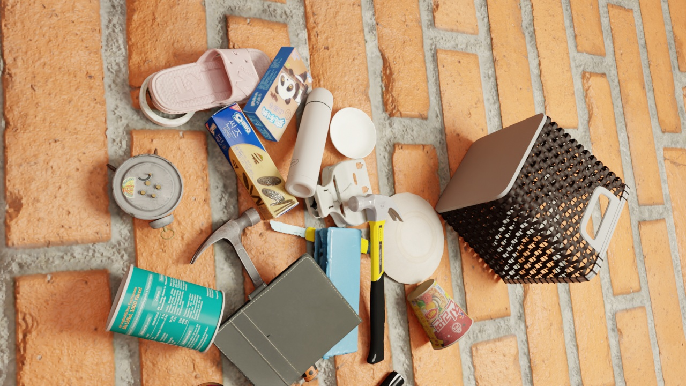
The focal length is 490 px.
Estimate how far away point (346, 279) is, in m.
0.881
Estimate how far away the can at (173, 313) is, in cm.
74.3
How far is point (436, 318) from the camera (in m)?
0.931
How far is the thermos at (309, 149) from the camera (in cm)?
89.4
